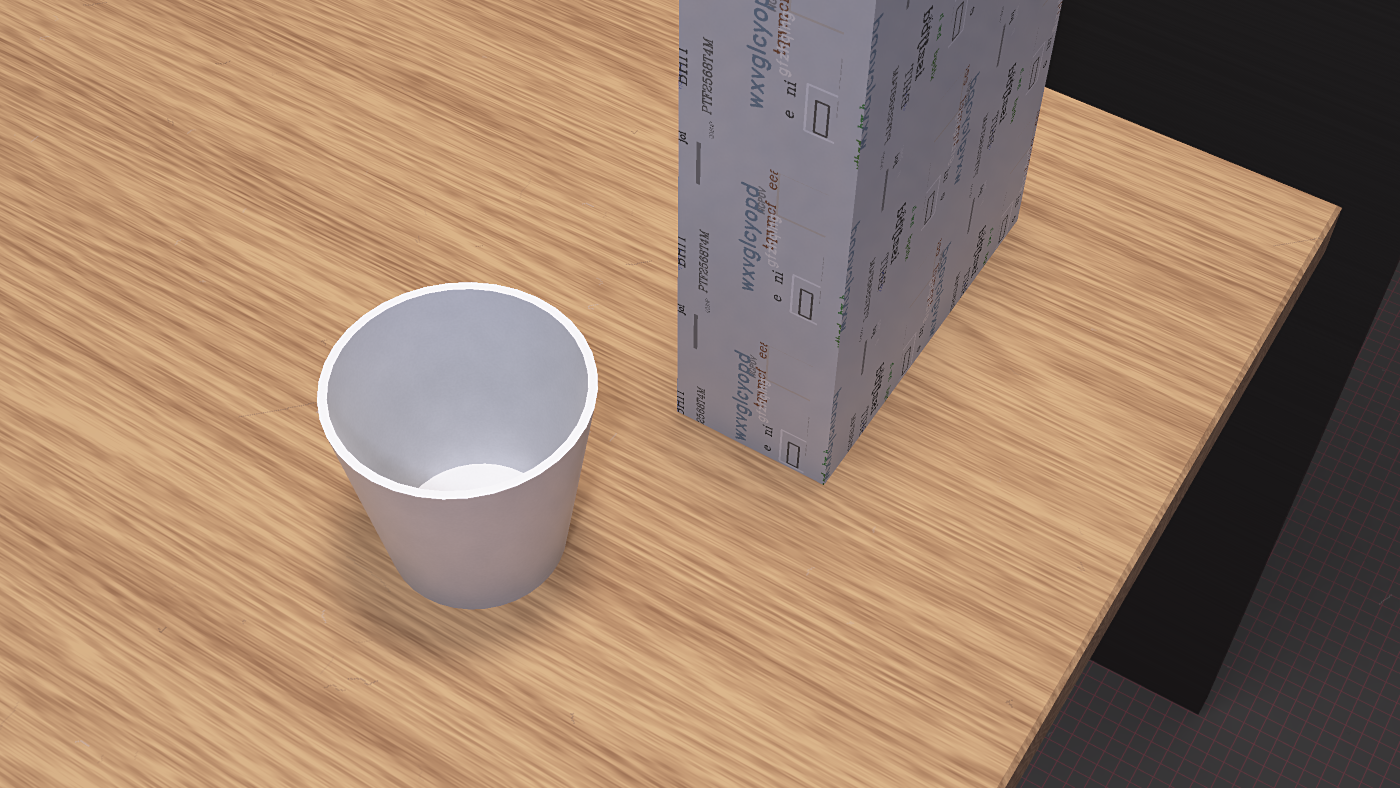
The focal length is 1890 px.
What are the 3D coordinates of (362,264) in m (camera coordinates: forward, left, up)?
(0.735, 0.131, 0.050)

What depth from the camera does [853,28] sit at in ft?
1.680

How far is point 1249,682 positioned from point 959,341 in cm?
103.6

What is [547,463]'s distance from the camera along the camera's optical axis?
0.573 meters

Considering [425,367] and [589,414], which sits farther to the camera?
[425,367]

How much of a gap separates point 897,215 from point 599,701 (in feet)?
0.605

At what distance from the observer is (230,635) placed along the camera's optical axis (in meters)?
0.629

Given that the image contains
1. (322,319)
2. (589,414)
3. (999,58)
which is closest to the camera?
(589,414)

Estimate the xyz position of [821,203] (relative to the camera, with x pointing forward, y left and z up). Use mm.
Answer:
(568, -37, 57)

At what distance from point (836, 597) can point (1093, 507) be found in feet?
0.328

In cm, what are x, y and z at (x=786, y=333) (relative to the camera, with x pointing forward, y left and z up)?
(62.1, -2.8, 2.0)

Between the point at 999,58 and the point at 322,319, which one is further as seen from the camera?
the point at 322,319

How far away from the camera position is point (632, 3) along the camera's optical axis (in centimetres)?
83.5

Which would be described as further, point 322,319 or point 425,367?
point 322,319

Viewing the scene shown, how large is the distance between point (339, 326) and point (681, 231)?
166 millimetres

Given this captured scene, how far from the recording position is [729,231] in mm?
601

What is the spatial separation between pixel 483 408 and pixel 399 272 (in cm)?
10.4

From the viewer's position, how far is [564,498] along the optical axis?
0.604 metres

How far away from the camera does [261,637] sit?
2.061 feet

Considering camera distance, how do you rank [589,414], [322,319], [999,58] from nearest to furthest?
[589,414]
[999,58]
[322,319]

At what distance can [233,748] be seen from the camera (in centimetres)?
60.2

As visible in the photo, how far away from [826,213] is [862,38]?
0.233ft

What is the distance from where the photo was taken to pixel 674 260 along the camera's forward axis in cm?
73.8
